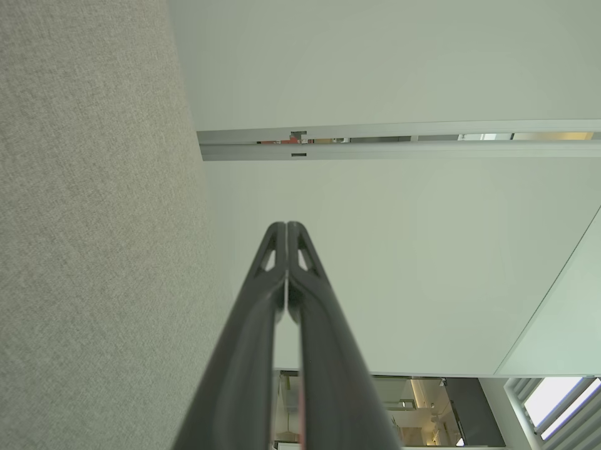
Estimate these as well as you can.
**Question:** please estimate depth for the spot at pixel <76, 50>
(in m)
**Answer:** 0.168

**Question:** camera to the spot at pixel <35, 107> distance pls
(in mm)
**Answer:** 142

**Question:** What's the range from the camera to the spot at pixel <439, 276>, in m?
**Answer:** 0.932

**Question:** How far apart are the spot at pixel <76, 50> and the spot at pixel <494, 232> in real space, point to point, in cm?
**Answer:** 94.2

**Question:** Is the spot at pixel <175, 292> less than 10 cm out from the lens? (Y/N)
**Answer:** N

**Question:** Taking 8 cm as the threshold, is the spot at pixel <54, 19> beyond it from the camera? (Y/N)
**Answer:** Y

